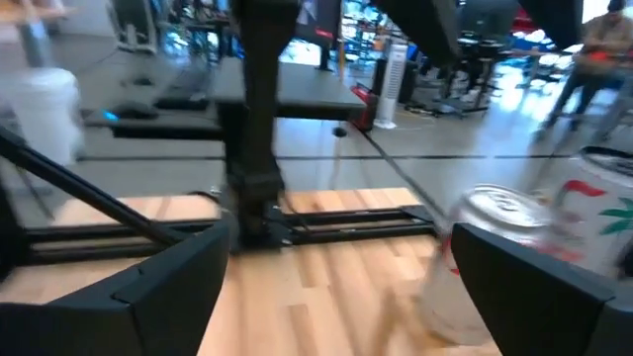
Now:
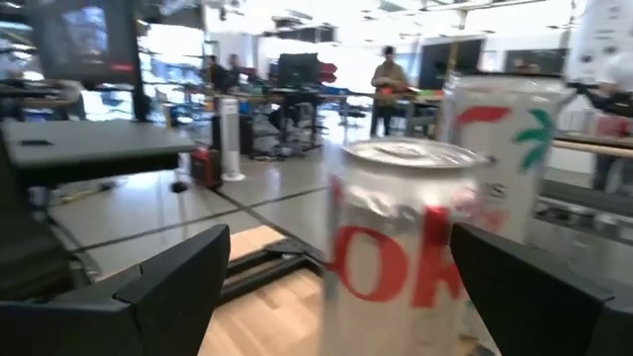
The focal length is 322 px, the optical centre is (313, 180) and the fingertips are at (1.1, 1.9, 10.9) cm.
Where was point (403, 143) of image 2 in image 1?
[508, 198]
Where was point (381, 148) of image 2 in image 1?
[491, 198]
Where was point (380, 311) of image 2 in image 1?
[459, 285]
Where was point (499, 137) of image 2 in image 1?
[592, 208]
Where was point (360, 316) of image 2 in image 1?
[449, 283]
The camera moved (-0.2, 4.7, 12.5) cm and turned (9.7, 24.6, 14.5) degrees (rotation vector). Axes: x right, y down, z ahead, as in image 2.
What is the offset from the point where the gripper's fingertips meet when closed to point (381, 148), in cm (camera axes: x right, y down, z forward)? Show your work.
Match in image 1: (491, 198)
Lens distortion: small
Corrected for the turn = (491, 198) rotated by (-9.7, -24.6, -14.5) degrees = (345, 224)
Disparity in y = 224 - 148 = 76 px
Pixels from centre = 224 - 180 = 44 px
Depth = (focal length * move down - pixels from centre * move ahead) / disparity = (322 * 4.7 - 44 * 12.5) / 76 = (1513.4 - 550) / 76 = 963.4 / 76 = 12.7 cm
Right of the camera = (x - centre x) * depth / focal length = (381 - 313) * 12.7 / 322 = 2.7 cm
Down from the camera = (y - centre y) * depth / focal length = (148 - 180) * 12.7 / 322 = -1.3 cm
From the fingertips = (right, down, depth) - fingertips = (2.7, -1.3, 12.7) - (1.1, 1.9, 10.9) = (1.6, -3.2, 1.8) cm
Would closing now pinch that exact spot? no
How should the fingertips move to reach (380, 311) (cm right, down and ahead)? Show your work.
Match in image 1: (459, 285)
Lens distortion: small
Corrected for the turn = (459, 285) rotated by (-9.7, -24.6, -14.5) degrees = (343, 312)
Disparity in x = 343 - 380 = -37 px
Pixels from centre = 343 - 313 = 30 px
Depth = (focal length * move right - pixels from centre * move ahead) / disparity = (322 * (-0.2) - 30 * 12.5) / (-37) = (-64.4 - 375) / (-37) = -439.4 / (-37) = 11.9 cm
Right of the camera = (x - centre x) * depth / focal length = (380 - 313) * 11.9 / 322 = 2.5 cm
Down from the camera = (y - centre y) * depth / focal length = (311 - 180) * 11.9 / 322 = 4.8 cm
From the fingertips = (right, down, depth) - fingertips = (2.5, 4.8, 11.9) - (1.1, 1.9, 10.9) = (1.4, 2.9, 1.0) cm
Would closing now pinch that exact spot? no
